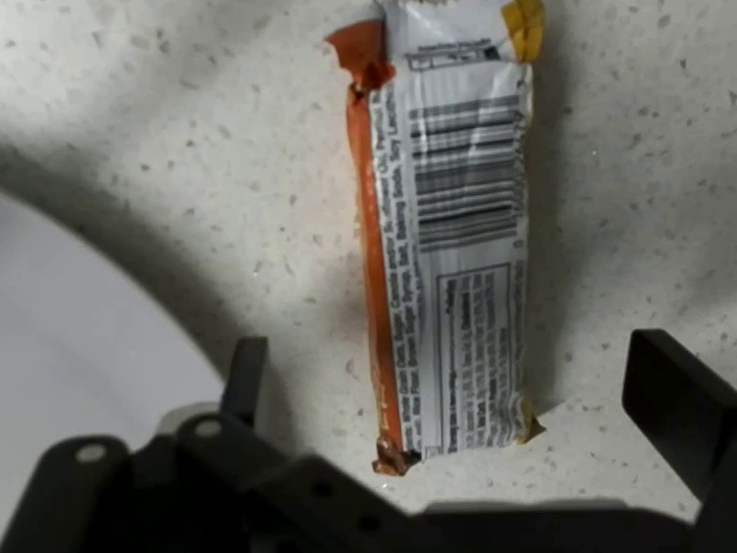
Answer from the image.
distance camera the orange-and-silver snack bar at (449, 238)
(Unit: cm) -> 15.1 cm, roughly.
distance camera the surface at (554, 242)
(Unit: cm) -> 18.3 cm, roughly.
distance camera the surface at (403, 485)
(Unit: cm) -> 20.9 cm, roughly.
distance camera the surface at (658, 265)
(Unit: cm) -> 18.9 cm, roughly.
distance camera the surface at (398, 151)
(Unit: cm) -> 14.4 cm, roughly.
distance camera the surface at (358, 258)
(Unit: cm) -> 17.8 cm, roughly.
